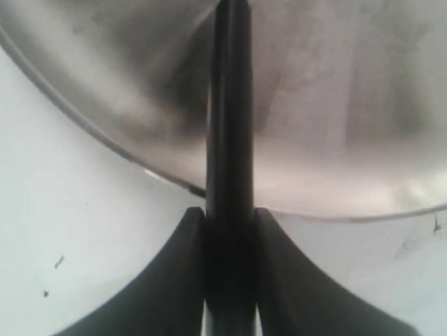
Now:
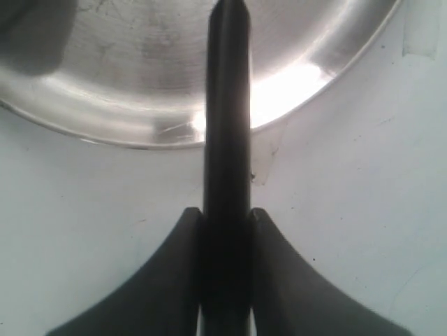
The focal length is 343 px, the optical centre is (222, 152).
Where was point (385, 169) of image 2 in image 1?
out of view
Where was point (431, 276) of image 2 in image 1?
out of view
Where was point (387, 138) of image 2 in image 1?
out of view
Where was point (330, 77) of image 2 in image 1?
out of view
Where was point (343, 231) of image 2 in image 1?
out of view
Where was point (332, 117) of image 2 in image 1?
out of view
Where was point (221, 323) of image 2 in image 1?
on the gripper
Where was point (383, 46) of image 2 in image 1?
out of view
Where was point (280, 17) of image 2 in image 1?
out of view
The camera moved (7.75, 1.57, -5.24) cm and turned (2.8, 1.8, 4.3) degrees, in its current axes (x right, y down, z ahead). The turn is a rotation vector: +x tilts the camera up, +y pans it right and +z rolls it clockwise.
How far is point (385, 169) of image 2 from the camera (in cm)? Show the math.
Same point in image 1: out of view, so can't triangulate
Estimated depth: about 19.9 cm
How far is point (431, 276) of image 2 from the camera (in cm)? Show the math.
Same point in image 1: out of view, so can't triangulate
Estimated depth: about 22.3 cm
